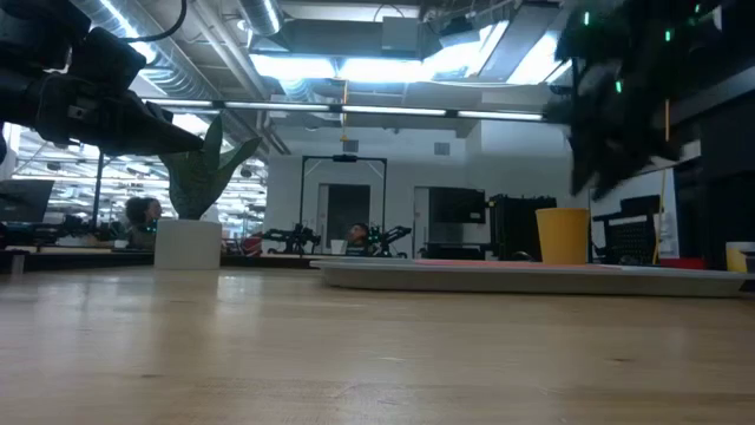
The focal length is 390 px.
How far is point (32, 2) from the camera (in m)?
0.371
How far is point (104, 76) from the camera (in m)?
0.379
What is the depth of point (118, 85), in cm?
40.6
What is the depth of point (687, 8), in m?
0.409
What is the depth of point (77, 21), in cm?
40.2
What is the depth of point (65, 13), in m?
0.388
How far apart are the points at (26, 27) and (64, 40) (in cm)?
2.9
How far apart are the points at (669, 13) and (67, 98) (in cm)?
59.5
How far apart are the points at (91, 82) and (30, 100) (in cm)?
9.2
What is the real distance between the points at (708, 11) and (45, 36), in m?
0.701
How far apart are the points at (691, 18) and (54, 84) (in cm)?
62.7
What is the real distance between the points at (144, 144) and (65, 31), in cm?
14.4
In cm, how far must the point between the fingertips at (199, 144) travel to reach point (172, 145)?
2.6
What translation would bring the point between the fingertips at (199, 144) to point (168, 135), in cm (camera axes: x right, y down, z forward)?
-2.5, -0.7, -1.5
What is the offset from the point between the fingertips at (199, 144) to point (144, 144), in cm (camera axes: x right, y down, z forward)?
-4.5, 0.4, -2.2
